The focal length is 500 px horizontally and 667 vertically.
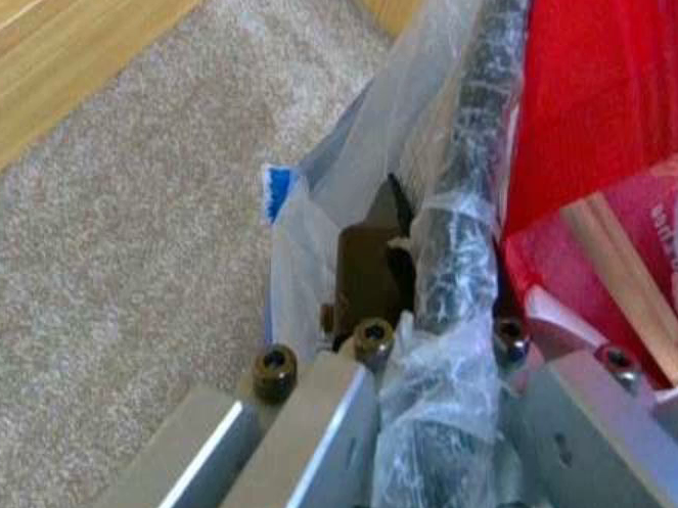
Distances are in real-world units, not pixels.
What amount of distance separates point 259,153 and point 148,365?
0.147 metres

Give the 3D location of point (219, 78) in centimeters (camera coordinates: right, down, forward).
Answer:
(-10.0, -11.0, 41.5)

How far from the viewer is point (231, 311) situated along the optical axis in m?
0.369

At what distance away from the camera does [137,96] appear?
393 millimetres

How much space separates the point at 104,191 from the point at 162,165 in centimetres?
4.2

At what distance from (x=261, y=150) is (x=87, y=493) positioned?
0.216m

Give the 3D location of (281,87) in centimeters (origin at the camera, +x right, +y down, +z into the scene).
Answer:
(-5.0, -10.7, 42.7)

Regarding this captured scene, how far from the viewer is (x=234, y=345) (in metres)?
0.364

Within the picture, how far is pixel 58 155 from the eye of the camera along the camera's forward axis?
0.367 meters

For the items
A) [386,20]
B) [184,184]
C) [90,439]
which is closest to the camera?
[90,439]

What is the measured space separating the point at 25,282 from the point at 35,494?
0.336 ft

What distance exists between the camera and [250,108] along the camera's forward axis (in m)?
0.414

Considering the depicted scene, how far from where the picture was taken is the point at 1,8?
11.33 inches

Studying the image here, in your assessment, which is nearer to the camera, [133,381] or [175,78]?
[133,381]

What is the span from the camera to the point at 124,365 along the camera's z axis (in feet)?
1.125

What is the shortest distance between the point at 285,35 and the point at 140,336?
228 millimetres

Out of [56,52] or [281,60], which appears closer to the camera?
[56,52]

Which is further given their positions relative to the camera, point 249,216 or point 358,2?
point 358,2

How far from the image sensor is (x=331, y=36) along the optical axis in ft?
1.491

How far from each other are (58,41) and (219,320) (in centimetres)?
17.5

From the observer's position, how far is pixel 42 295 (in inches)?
13.45

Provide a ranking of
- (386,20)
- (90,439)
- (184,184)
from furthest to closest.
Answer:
(386,20) → (184,184) → (90,439)

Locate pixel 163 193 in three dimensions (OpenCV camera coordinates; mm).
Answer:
(-132, -34, 379)
